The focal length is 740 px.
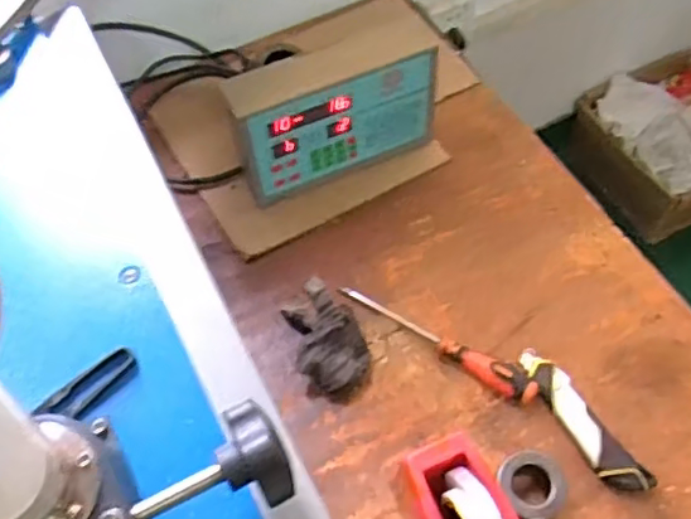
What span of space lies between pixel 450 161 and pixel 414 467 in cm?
40.6

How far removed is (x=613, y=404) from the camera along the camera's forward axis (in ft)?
2.369

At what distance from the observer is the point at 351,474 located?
2.265 ft

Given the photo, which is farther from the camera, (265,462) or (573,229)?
(573,229)

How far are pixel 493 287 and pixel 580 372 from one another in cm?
12.2

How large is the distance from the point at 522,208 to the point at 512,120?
0.447 feet

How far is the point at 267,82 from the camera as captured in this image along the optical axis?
0.750 meters

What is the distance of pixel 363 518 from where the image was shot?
2.177ft

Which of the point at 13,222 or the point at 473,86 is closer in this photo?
the point at 13,222

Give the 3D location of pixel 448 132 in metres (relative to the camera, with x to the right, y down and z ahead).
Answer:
(0.126, -0.156, 0.904)

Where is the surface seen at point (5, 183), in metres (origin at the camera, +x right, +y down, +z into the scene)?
(-0.268, -0.060, 0.580)

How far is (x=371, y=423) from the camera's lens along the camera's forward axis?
0.715 m

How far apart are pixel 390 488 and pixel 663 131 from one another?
1095mm

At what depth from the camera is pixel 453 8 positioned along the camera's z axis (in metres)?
1.085

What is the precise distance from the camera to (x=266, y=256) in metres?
0.814

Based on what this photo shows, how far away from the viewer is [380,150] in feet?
2.818

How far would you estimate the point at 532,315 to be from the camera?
0.772 metres

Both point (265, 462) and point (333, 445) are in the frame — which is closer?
point (265, 462)

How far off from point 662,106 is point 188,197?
1.055 m

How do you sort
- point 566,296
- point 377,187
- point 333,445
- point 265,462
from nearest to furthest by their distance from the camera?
point 265,462
point 333,445
point 566,296
point 377,187

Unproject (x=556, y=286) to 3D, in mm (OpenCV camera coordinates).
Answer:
(226, 29, 787)

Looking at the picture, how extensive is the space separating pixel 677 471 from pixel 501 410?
16.8cm

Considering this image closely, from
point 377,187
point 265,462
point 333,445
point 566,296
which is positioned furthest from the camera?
point 377,187
